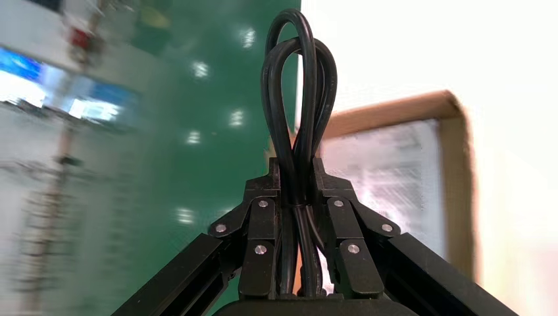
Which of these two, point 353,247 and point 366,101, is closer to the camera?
point 353,247

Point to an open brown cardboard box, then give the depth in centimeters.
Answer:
(456, 185), 26.6 centimeters

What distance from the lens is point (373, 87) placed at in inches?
13.65

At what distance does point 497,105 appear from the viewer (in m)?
0.253

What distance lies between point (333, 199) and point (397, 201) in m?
0.214

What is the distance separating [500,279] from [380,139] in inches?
6.69

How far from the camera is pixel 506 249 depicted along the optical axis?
23.6cm

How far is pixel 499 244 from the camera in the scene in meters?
0.239

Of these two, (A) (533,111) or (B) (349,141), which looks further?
(B) (349,141)

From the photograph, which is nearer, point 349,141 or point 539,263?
point 539,263

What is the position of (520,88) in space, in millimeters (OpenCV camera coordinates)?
(205, -62, 242)

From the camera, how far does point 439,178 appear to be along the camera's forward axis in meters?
0.277

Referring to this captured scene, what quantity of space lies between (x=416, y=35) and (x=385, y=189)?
17.5cm

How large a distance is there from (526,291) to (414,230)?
0.302ft

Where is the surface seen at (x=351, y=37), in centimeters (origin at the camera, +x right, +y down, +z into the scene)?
(9.7, -16.7, 38.3)

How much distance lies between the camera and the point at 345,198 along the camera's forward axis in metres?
0.123

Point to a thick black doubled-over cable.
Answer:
[297,99]

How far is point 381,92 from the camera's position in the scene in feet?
1.107

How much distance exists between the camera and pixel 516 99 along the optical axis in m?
0.243
